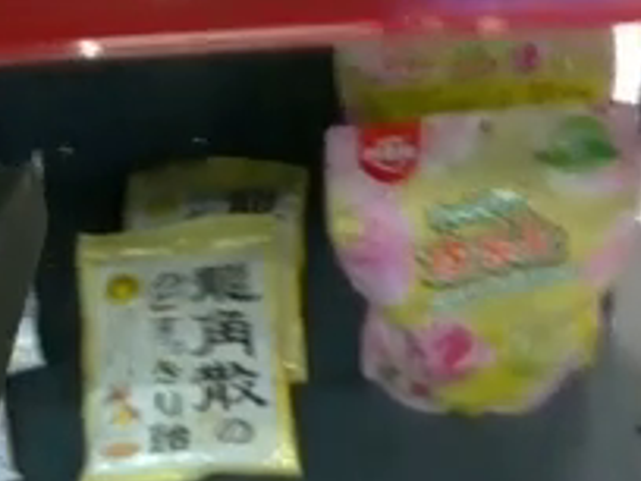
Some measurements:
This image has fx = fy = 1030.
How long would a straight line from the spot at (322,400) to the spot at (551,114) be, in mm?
261 mm.

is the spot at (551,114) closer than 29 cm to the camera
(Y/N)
N.

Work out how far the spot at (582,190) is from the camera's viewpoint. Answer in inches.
22.0 in.

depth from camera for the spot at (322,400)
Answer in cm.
70.3 cm.

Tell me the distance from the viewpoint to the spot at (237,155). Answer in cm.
81.5 cm.

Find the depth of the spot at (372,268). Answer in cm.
57.8 cm.

